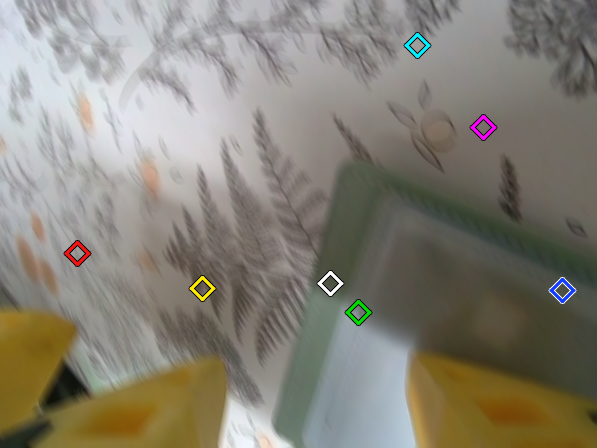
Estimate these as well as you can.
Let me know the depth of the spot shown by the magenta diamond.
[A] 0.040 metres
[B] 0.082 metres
B
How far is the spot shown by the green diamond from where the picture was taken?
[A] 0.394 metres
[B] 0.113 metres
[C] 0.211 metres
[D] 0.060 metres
B
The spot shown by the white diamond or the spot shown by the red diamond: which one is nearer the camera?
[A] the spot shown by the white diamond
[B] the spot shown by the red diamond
A
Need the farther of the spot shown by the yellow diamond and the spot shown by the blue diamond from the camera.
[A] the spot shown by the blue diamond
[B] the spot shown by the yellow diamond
B
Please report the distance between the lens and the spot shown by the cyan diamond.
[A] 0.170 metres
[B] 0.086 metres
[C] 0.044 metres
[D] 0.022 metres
B
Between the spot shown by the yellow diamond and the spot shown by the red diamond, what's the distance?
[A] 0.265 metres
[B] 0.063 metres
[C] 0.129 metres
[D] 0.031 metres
C
